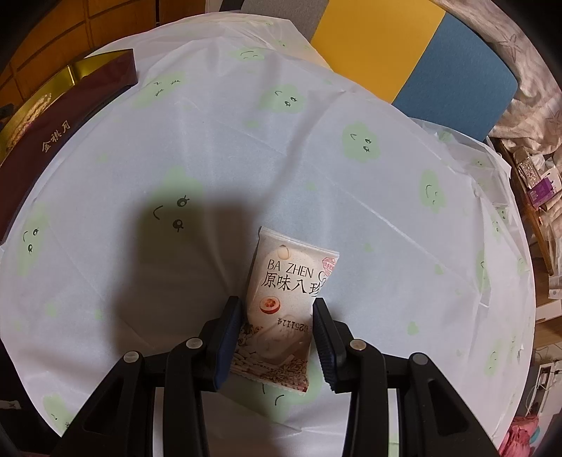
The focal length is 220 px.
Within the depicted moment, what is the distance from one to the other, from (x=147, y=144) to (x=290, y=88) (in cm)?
16.9

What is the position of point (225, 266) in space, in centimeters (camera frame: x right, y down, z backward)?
(-3.0, 1.3, -12.5)

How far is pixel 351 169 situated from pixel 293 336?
0.144 meters

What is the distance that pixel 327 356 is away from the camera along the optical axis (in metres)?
0.079

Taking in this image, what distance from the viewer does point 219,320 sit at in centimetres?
9.4

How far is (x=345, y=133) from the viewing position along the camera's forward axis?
19.1 cm

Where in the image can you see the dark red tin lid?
(53,137)

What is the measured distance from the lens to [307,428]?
9.6cm

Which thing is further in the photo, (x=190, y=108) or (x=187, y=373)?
(x=190, y=108)

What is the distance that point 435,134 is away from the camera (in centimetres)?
51.9

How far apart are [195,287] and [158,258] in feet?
0.097

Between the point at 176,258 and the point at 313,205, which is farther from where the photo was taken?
the point at 313,205

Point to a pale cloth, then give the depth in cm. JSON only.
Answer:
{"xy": [246, 141], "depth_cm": 16.2}

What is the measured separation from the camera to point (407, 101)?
54.1 cm

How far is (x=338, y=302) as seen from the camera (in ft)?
0.429

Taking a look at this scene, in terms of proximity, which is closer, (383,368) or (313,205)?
(383,368)

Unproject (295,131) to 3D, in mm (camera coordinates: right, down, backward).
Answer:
(18, -103, -177)

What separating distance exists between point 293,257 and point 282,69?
0.257 m

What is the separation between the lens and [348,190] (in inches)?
6.48
